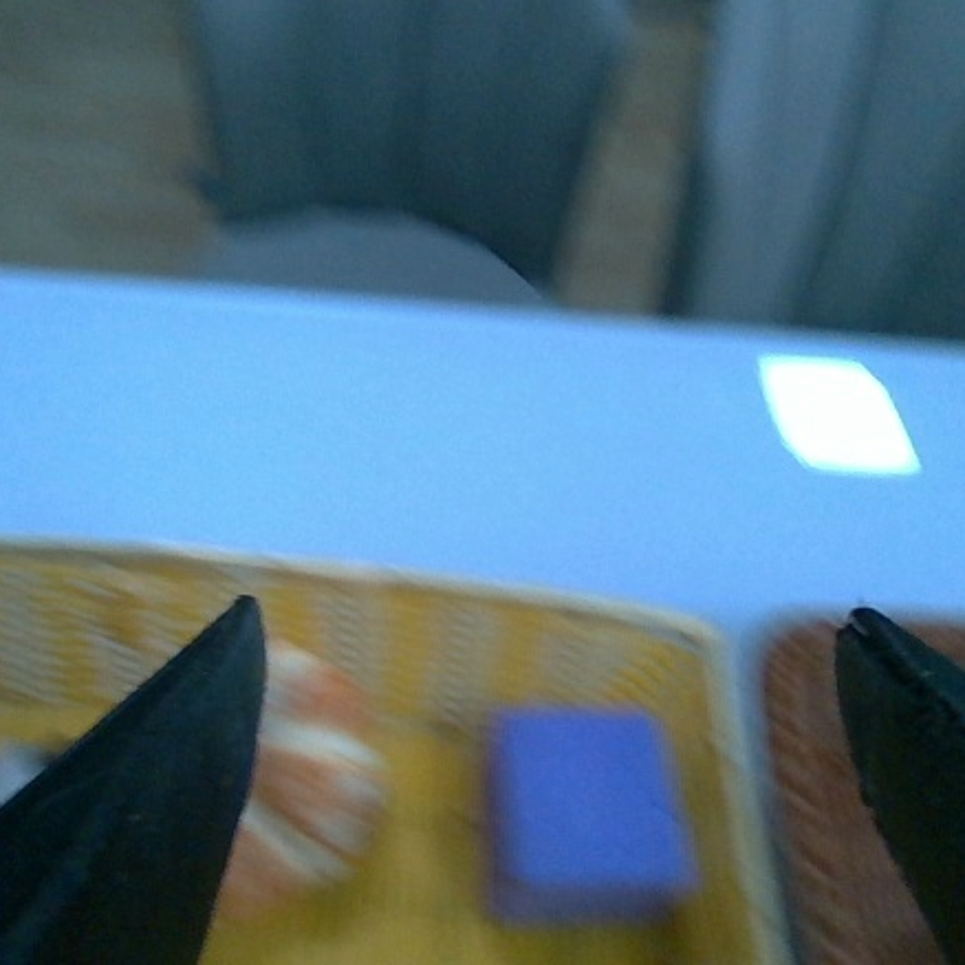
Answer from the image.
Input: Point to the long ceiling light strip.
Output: no long ceiling light strip in this image
